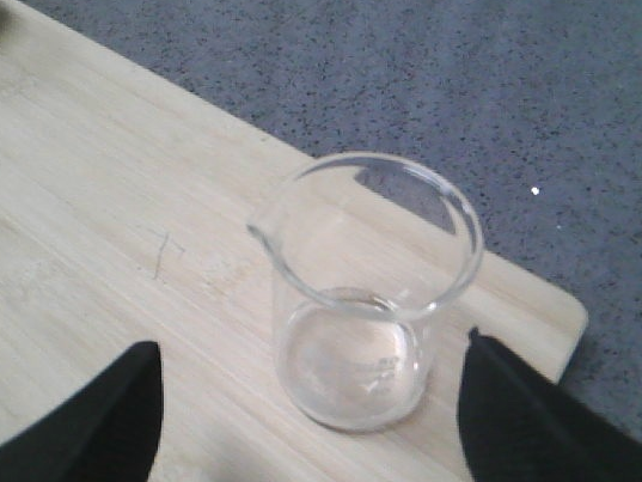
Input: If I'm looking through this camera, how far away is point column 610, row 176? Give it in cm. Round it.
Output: Approx. 27cm.
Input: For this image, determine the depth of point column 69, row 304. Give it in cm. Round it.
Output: Approx. 18cm.
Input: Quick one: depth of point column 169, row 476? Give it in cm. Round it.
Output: Approx. 15cm.
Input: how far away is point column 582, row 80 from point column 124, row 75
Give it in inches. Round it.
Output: Approx. 9in.
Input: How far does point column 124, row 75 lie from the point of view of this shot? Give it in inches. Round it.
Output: Approx. 10in.
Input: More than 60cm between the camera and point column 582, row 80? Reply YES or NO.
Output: NO.
